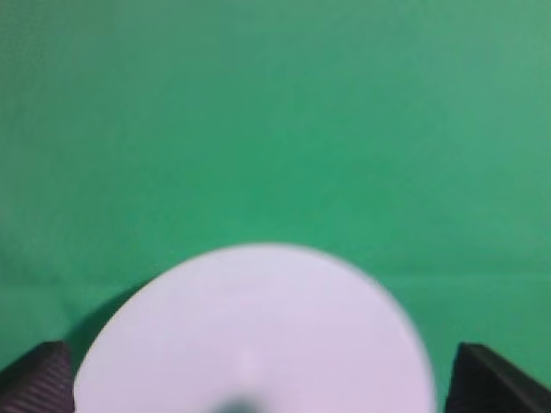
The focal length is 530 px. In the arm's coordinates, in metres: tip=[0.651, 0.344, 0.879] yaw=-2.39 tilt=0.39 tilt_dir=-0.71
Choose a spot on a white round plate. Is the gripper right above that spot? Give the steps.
White round plate: at (276, 315)
Spot straight below the gripper: (269, 338)
Gap right in the image ≈ 0.003 m
Gap up in the image ≈ 0.009 m
Image right, in the arm's axes = (cos(yaw), sin(yaw)) = (cos(-2.39), sin(-2.39)) = (-0.731, -0.683)
Image up, in the arm's axes = (-sin(yaw), cos(yaw)) = (0.683, -0.731)
Move = gap right × image right + gap up × image up = 0.003 × (-0.731, -0.683) + 0.009 × (0.683, -0.731) = (0.004, -0.009) m
Target = tip + move = (0.651, 0.344) + (0.004, -0.009) = (0.655, 0.335) m
Length of the move = √(0.004² + (-0.009)²) = 0.010 m
Lined up (within 0.02 m)? 0.010 < 0.02, so yes
